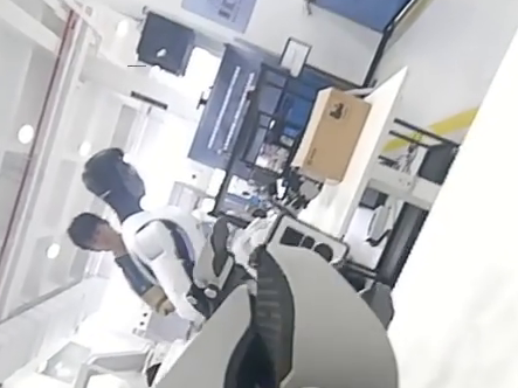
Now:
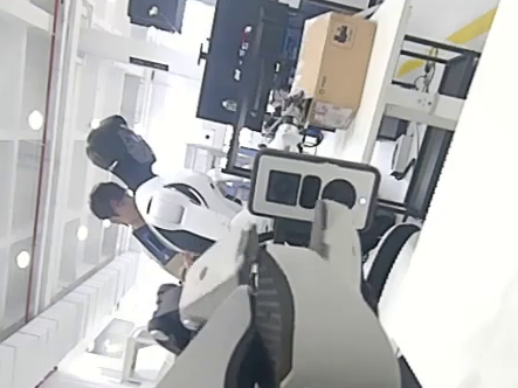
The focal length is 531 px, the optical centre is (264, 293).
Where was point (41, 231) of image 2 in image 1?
[11, 244]
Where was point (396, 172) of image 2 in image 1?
[371, 239]
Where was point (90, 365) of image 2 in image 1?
[38, 386]
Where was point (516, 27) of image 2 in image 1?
[489, 138]
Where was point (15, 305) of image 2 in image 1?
out of view
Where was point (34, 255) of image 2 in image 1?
out of view
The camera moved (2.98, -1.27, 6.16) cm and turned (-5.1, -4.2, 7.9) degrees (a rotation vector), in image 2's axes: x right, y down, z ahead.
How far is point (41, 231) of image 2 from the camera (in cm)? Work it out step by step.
Same point in image 1: (11, 244)
Lens distortion: small
Corrected for the turn = (11, 244) rotated by (5.1, 4.2, -7.9) degrees = (48, 230)
Disparity in x = 48 - 41 = 7 px, too small to triangulate
Depth by eye ≈ 560.1 cm
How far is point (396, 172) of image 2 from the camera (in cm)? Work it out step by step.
Same point in image 1: (371, 239)
Lens distortion: small
Corrected for the turn = (371, 239) rotated by (5.1, 4.2, -7.9) degrees = (402, 172)
Disparity in x = 402 - 396 = 6 px, too small to triangulate
Depth by eye ≈ 288.2 cm
